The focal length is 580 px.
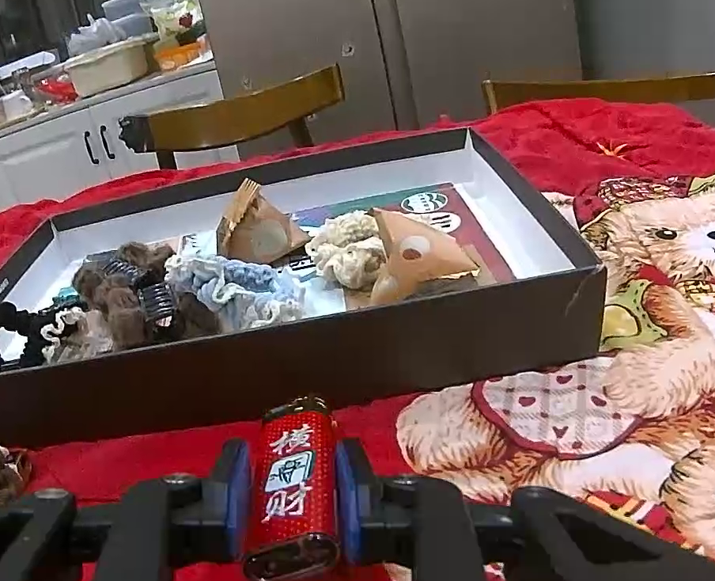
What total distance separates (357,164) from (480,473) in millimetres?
266

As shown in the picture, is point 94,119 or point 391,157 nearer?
point 391,157

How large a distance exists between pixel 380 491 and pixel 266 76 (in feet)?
4.514

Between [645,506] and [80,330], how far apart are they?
0.270 metres

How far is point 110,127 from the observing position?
5.529 feet

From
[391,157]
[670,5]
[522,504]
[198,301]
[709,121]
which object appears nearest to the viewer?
[522,504]

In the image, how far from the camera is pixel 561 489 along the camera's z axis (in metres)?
0.175

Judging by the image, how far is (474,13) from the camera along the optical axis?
51.74 inches

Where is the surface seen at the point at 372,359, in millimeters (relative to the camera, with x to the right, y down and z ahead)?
(6, 26, 221)

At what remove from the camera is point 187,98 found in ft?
5.499

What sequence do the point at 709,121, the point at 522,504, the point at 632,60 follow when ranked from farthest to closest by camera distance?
1. the point at 632,60
2. the point at 709,121
3. the point at 522,504

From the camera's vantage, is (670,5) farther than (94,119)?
No

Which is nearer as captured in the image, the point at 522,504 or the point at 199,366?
the point at 522,504

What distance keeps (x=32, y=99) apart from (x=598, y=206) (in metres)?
1.990

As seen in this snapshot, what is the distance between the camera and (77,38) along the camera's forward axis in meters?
1.589

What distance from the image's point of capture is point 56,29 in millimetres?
1923

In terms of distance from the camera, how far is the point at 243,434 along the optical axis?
22.5 centimetres

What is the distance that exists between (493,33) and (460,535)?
57.70 inches

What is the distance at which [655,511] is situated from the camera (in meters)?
0.158

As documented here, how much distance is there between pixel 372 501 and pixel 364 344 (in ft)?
0.407

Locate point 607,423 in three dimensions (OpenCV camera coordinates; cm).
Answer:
(9.1, 4.7, 19.6)

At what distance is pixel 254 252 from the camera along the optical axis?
32.3 centimetres

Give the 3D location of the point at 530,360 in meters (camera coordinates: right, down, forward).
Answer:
(0.069, 0.027, 0.228)
